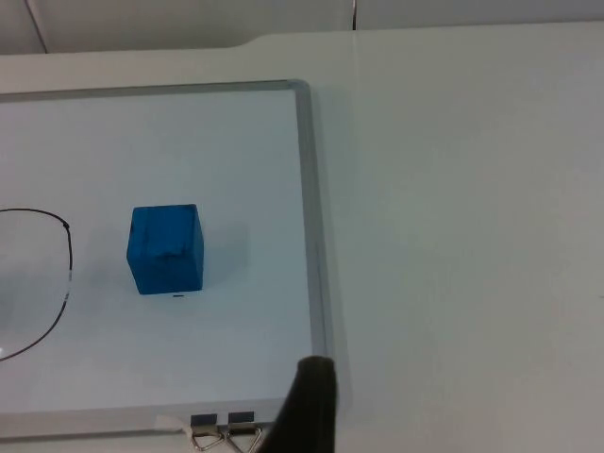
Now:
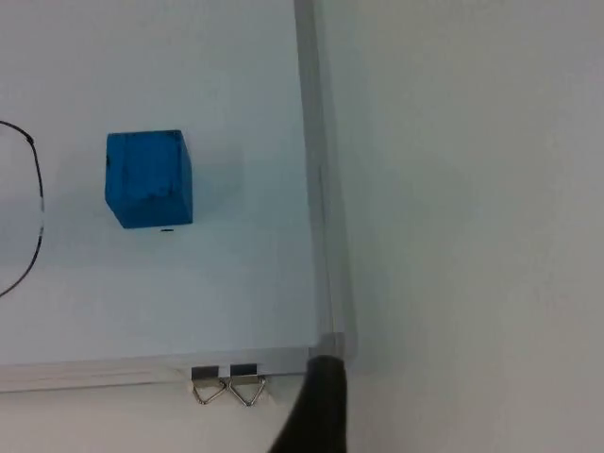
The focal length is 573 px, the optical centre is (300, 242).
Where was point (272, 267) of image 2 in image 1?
[272, 327]
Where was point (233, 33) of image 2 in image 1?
[247, 148]
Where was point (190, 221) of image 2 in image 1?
[200, 288]
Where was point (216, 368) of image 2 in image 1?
[215, 416]
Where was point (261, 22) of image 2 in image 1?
[271, 140]
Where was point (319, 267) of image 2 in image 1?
[316, 327]
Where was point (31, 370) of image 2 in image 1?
[40, 417]
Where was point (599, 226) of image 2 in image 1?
[577, 295]
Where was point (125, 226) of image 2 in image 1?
[141, 293]
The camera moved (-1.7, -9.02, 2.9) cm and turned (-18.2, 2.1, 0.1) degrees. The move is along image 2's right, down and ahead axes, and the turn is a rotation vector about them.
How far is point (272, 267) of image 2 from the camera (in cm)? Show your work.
Same point in image 1: (272, 327)
Lens distortion: small
With the camera's turn undone = (272, 327) rotated by (18.2, -2.1, -0.1) degrees = (251, 143)
Parallax in y = 143 - 267 = -124 px
Pixels from centre = 143 - 242 = -99 px
Depth = (focal length × move down - pixels from centre × move ahead) / parallax = (573 × (-9.02) - (-99) × 2.9) / (-124) = (-5168.46 - (-287.1)) / (-124) = -4881.36 / (-124) = 39.4 cm
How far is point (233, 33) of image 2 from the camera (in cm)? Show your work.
Same point in image 1: (247, 148)
Lens distortion: small
With the camera's turn undone = (247, 148) rotated by (18.2, -2.1, -0.1) degrees = (218, -57)
Parallax in y = -57 - 33 = -90 px
Pixels from centre = -57 - 242 = -299 px
Depth = (focal length × move down - pixels from centre × move ahead) / parallax = (573 × (-9.02) - (-299) × 2.9) / (-90) = (-5168.46 - (-867.1)) / (-90) = -4301.36 / (-90) = 47.8 cm
